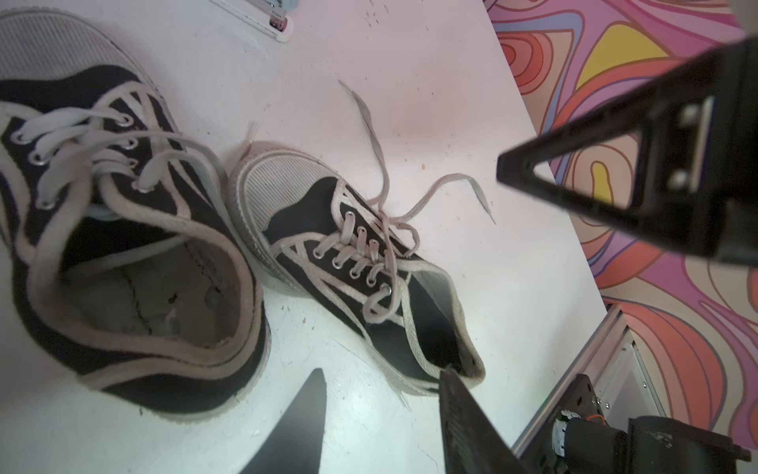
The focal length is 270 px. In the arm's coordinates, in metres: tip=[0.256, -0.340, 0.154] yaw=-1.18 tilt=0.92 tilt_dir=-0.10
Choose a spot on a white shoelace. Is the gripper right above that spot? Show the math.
White shoelace: at (367, 252)
Going straight down, the gripper lands at: (286, 352)
Gap right in the image ≈ 0.041 m
Gap up in the image ≈ 0.068 m
Image right, in the arm's axes = (cos(yaw), sin(yaw)) = (cos(-1.18), sin(-1.18)) = (0.381, -0.925)
Image up, in the arm's axes = (-sin(yaw), cos(yaw)) = (0.925, 0.381)
Move = gap right × image right + gap up × image up = 0.041 × (0.381, -0.925) + 0.068 × (0.925, 0.381) = (0.079, -0.012) m
Goal = tip + move = (0.256, -0.340) + (0.079, -0.012) = (0.335, -0.352) m
Length of the move = √(0.079² + (-0.012)²) = 0.080 m
Lined up (within 0.02 m)? 0.080 ≥ 0.02, so no
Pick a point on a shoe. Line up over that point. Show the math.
Shoe: at (138, 293)
Going straight down, the gripper lands at: (286, 352)
Gap right in the image ≈ -0.095 m
Gap up in the image ≈ 0.036 m
Image right, in the arm's axes = (cos(yaw), sin(yaw)) = (cos(-1.18), sin(-1.18)) = (0.381, -0.925)
Image up, in the arm's axes = (-sin(yaw), cos(yaw)) = (0.925, 0.381)
Move = gap right × image right + gap up × image up = -0.095 × (0.381, -0.925) + 0.036 × (0.925, 0.381) = (-0.003, 0.102) m
Goal = tip + move = (0.256, -0.340) + (-0.003, 0.102) = (0.253, -0.238) m
Length of the move = √((-0.003)² + 0.102²) = 0.102 m
Already lined up (within 0.02 m)? 0.102 ≥ 0.02, so no
